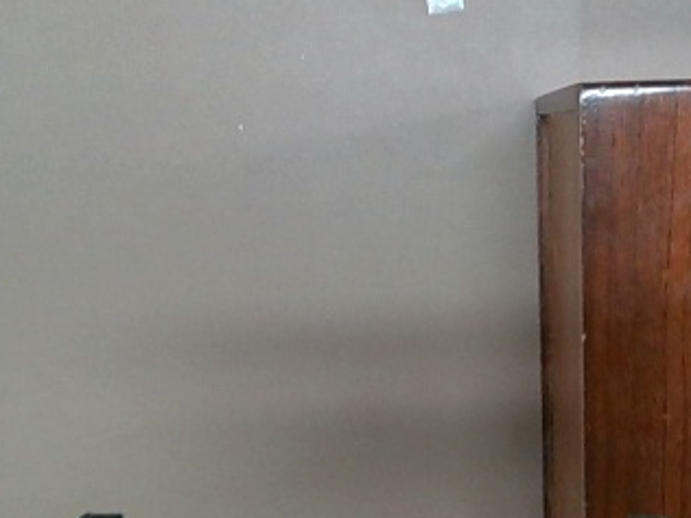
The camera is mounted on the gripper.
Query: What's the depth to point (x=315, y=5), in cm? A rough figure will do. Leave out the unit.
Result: 57
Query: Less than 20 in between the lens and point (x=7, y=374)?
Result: no
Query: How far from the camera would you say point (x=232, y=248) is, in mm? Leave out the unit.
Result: 603
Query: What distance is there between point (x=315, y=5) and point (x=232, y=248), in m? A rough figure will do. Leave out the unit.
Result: 0.18
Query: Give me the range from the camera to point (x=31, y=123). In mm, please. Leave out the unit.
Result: 607
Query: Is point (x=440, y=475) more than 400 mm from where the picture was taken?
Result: yes
